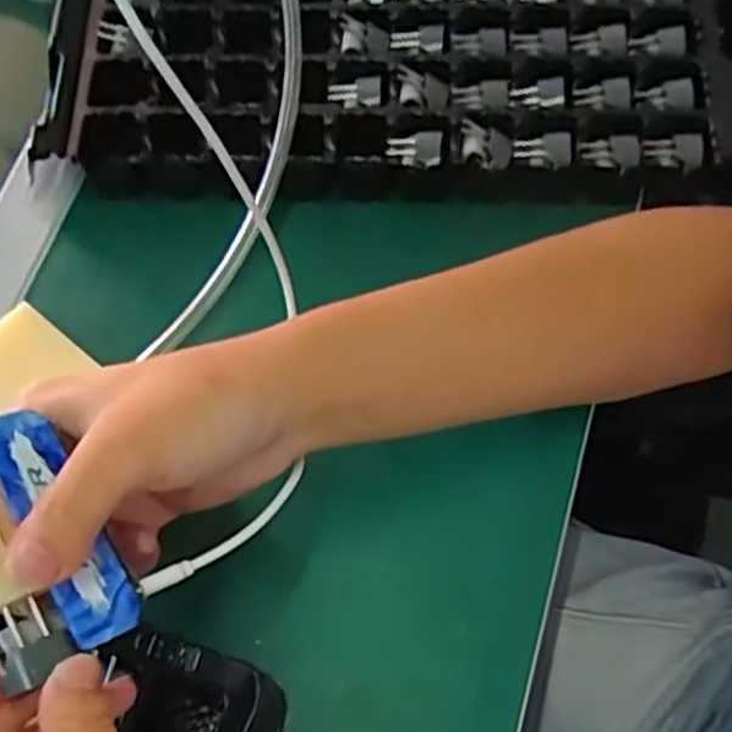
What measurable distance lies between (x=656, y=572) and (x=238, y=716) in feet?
1.059

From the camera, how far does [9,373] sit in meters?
0.386

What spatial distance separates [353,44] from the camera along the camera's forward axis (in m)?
0.494

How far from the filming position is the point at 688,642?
0.470 meters

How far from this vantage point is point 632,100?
473mm

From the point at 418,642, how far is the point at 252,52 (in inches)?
13.18

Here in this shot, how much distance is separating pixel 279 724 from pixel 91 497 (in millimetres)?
142

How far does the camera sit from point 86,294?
0.451 m

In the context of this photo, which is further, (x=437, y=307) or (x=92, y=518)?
(x=437, y=307)

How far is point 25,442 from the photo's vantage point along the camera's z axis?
0.854ft

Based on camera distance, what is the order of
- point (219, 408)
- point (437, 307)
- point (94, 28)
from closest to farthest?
point (219, 408)
point (437, 307)
point (94, 28)

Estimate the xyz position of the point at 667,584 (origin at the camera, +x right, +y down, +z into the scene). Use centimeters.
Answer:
(19.3, 14.1, 50.4)

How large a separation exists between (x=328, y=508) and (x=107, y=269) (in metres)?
0.188

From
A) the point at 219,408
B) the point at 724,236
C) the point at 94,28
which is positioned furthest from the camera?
the point at 94,28

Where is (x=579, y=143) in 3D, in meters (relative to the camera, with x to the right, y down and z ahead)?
(0.110, -0.107, 0.460)

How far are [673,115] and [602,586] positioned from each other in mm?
263

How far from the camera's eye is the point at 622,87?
476 mm

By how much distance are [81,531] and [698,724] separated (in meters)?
0.377

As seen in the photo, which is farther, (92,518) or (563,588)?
(563,588)

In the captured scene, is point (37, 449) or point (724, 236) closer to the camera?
point (37, 449)

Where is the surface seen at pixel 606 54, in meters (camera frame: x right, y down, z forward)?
(0.129, -0.158, 0.492)

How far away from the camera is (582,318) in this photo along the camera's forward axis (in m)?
0.344

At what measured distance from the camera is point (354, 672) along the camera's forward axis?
34.1cm
